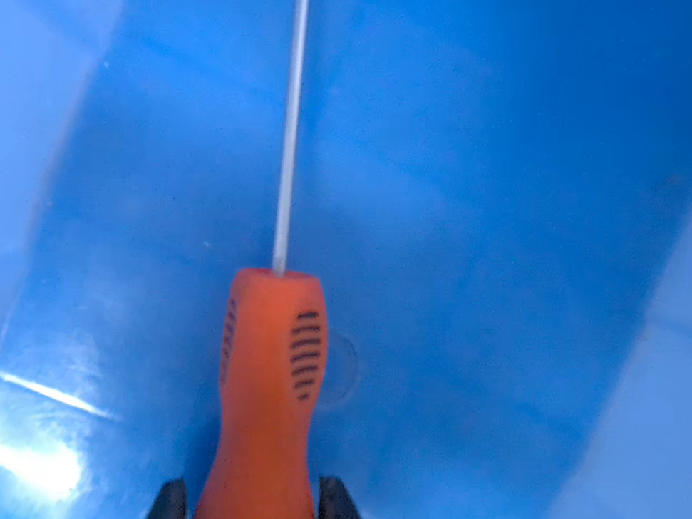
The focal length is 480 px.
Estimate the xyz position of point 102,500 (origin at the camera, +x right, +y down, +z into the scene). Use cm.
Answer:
(-5.1, 4.7, 9.5)

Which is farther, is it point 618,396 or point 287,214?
point 618,396

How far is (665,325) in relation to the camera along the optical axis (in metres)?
0.119

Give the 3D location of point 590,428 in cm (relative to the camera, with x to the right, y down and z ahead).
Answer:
(5.3, 3.5, 12.3)

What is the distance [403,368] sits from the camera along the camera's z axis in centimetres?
10.8

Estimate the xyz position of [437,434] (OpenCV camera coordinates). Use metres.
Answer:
(0.018, 0.036, 0.113)

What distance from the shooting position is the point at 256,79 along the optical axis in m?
0.089

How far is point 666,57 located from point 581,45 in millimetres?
19

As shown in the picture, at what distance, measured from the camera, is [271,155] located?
9.3 cm

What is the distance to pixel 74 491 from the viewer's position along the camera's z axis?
0.092m

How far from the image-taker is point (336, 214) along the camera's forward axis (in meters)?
0.098

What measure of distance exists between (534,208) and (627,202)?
0.068 feet

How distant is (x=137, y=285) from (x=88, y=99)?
0.034 metres

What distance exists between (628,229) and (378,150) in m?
0.058

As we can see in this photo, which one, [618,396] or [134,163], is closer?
[134,163]

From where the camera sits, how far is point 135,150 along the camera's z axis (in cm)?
8.5

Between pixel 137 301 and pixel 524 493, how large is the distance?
9.5cm

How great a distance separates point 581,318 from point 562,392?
0.053ft

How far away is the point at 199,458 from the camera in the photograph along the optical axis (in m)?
0.099

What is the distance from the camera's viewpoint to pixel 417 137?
10.0 cm
